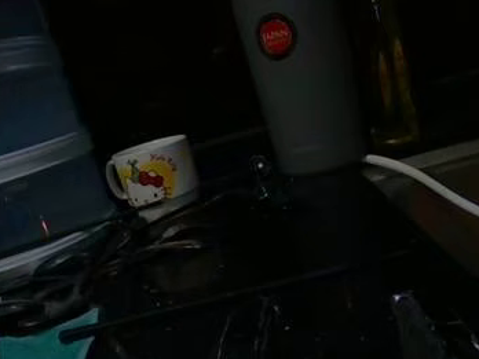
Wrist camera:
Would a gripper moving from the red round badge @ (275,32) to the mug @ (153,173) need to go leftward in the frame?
yes
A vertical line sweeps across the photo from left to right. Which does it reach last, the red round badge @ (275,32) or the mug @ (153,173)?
the red round badge
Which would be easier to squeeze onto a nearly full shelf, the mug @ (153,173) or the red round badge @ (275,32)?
the red round badge
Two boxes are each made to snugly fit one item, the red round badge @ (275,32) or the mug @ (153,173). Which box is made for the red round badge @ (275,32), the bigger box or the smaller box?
the smaller box
